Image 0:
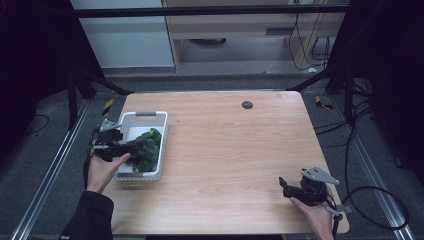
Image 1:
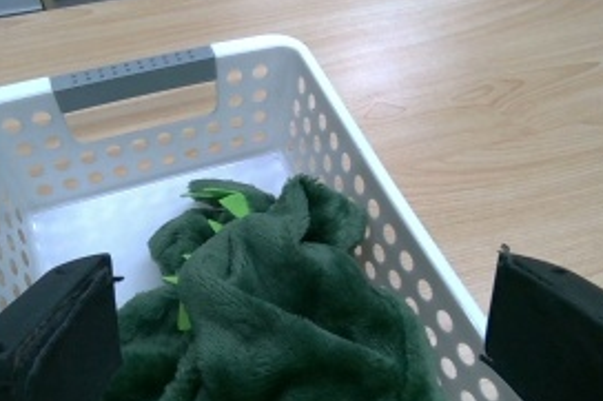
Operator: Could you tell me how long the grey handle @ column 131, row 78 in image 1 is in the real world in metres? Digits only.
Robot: 0.079
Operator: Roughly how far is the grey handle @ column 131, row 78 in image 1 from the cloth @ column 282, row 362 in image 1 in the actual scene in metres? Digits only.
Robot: 0.158
